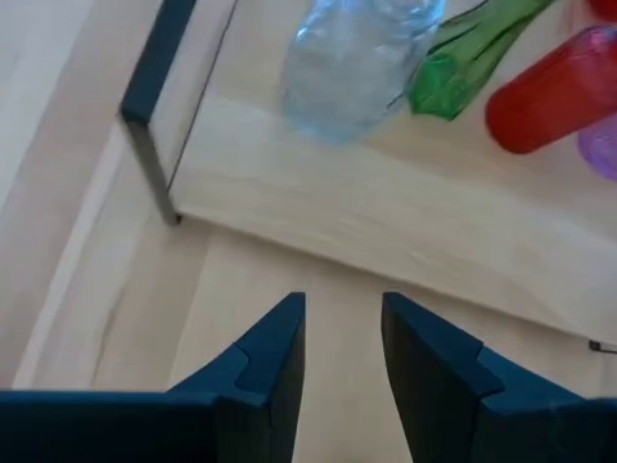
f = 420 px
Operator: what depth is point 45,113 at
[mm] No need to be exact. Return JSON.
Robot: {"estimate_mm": 298}
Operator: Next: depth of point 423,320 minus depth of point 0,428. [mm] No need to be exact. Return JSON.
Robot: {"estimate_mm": 51}
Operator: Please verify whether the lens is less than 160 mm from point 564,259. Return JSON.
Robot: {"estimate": false}
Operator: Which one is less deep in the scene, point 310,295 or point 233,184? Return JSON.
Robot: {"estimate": "point 233,184"}
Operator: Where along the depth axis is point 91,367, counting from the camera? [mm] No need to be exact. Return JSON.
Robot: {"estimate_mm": 278}
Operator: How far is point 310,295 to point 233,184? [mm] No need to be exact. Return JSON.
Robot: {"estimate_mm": 106}
